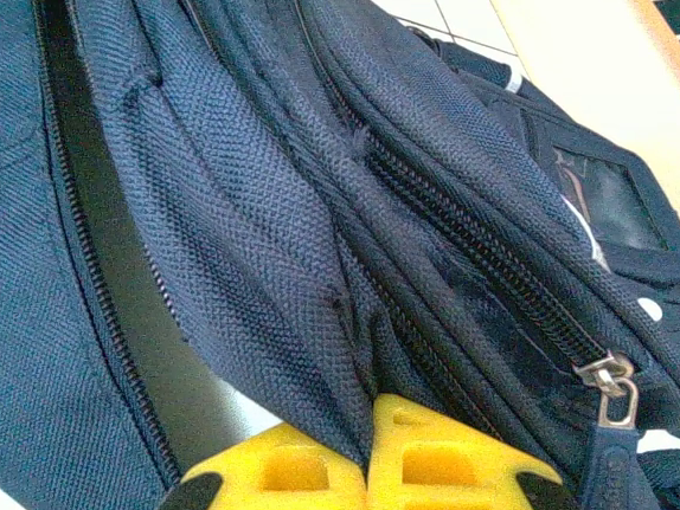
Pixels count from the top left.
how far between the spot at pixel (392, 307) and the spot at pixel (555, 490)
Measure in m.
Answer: About 0.046m.
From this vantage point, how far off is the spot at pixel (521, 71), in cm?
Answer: Looks like 48.2cm.
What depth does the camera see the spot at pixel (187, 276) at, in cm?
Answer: 7.8cm or so.
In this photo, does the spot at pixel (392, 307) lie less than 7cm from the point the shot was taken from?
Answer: No
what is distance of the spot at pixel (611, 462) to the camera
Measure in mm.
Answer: It's about 101mm away.
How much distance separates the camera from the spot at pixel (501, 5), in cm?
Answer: I'd estimate 52.8cm.
